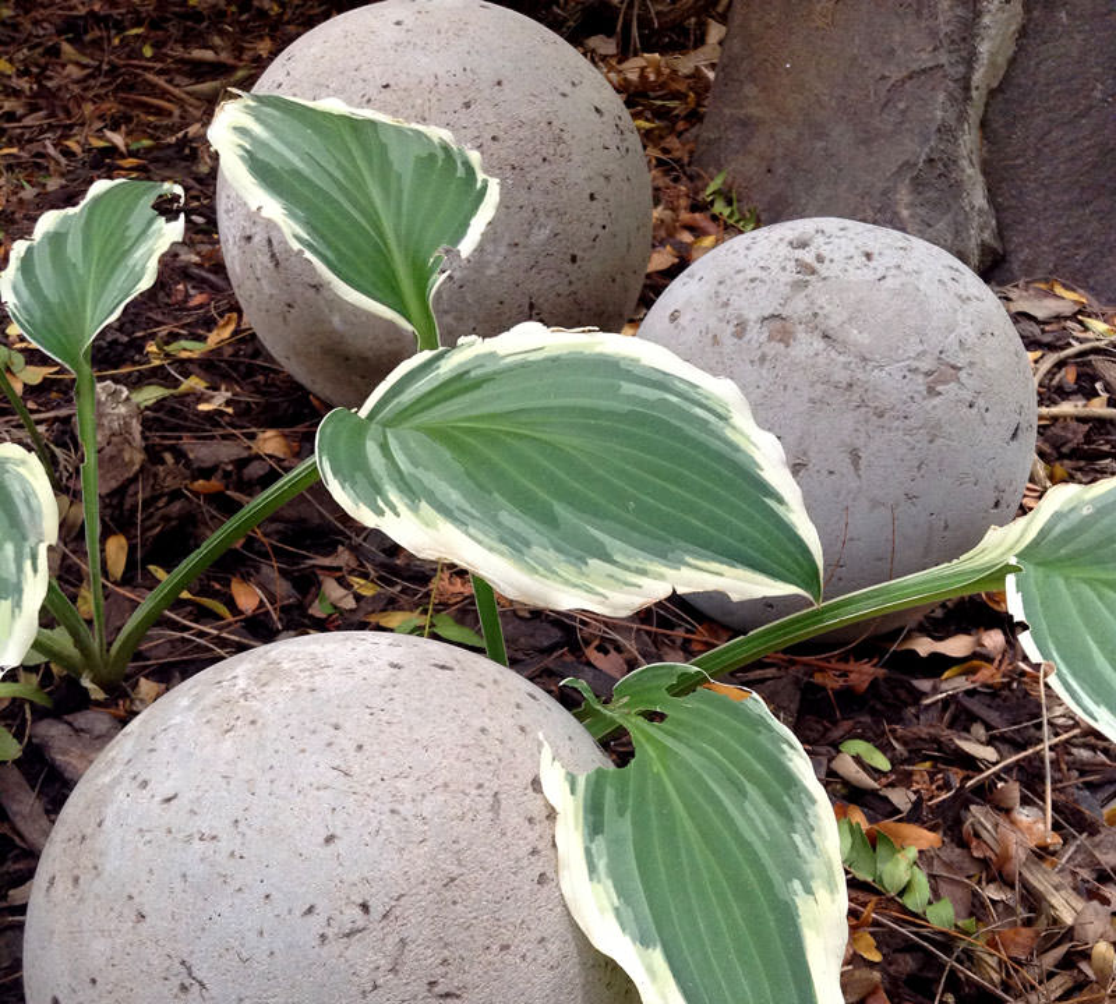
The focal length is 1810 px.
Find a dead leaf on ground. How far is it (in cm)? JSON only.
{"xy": [956, 643], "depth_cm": 110.5}
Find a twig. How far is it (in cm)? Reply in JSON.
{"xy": [1010, 762], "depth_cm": 103.9}
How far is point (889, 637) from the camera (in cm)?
110.4
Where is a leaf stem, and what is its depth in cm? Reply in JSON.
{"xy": [834, 619], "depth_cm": 85.6}
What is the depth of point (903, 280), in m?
1.003
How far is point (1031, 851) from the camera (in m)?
0.988
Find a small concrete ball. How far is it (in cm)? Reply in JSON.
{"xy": [862, 389], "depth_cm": 97.8}
